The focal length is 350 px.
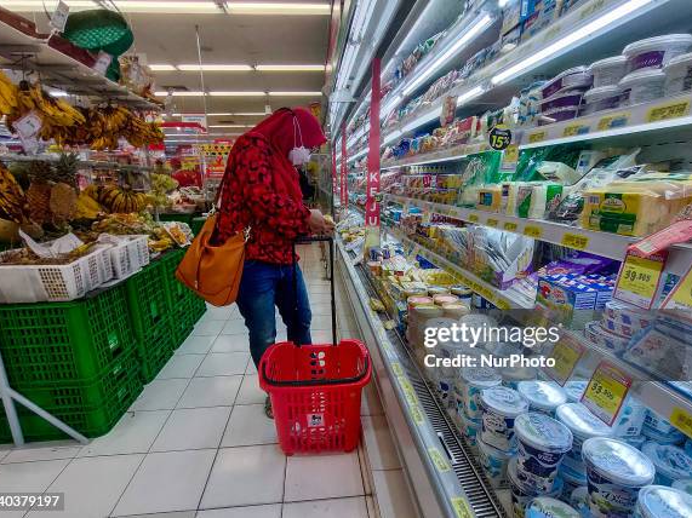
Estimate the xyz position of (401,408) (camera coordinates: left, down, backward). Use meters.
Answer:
(-0.23, 0.63, -1.48)

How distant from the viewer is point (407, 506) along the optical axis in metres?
1.41

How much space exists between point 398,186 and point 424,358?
161 cm

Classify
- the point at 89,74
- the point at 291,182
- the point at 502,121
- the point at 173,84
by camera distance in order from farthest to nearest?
1. the point at 173,84
2. the point at 89,74
3. the point at 291,182
4. the point at 502,121

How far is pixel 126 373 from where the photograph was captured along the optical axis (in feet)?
7.01

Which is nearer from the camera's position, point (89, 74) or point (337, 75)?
point (89, 74)

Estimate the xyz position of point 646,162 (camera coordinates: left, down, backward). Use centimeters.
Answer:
(-98, -32, -117)

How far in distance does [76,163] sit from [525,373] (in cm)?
278

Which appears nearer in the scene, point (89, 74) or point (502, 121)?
point (502, 121)

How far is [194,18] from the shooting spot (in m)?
5.59

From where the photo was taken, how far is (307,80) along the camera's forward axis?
9185 mm

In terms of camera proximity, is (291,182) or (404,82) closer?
(291,182)

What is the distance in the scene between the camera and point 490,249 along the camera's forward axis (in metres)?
1.46

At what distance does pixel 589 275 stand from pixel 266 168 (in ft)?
4.21

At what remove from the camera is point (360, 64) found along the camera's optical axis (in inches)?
117

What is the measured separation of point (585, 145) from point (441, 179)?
0.72 metres

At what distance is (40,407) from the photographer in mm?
1827

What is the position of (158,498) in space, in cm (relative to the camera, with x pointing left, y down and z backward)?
(82, 105, -154)

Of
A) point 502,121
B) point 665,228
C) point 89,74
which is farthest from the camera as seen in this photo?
point 89,74

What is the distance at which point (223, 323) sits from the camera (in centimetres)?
340

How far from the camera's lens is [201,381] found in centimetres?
242

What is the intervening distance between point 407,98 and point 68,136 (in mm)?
2462

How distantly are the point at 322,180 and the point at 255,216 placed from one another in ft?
13.2
